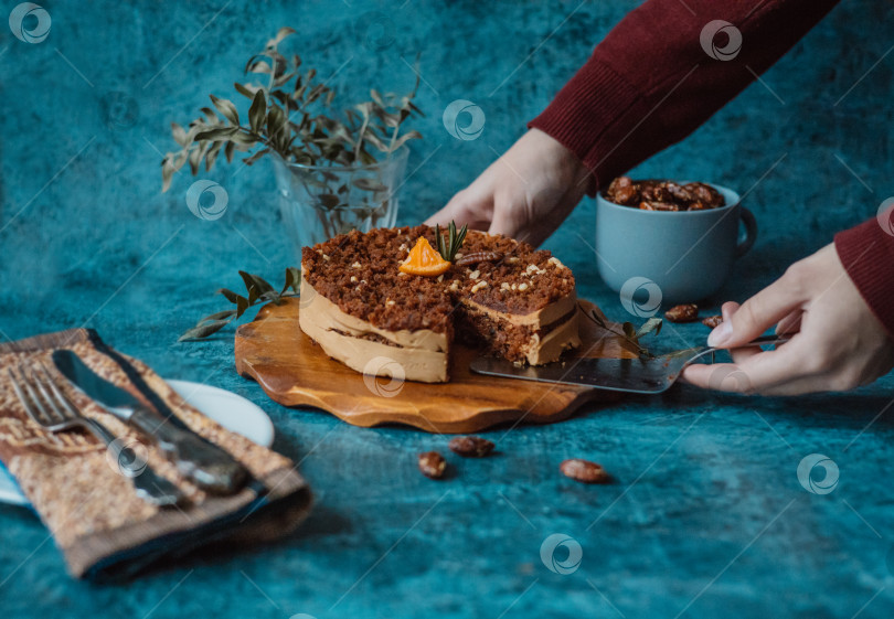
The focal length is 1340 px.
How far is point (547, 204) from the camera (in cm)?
103.6
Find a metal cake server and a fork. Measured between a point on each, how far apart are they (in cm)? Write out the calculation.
Metal cake server: pixel (608, 369), depth ≈ 87.4 cm
Fork: pixel (71, 417), depth ≈ 77.7 cm
Offset in the image plane ≈ 32.4 cm
Depth offset = 87.4 − 77.7 = 9.7 cm
Straight-line distance = √(offset in the image plane² + depth offset²) = √(32.4² + 9.7²) = 33.8 cm
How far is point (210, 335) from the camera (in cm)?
96.7
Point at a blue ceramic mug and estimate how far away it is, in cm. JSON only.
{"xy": [671, 248], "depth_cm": 99.5}
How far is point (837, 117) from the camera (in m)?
1.172
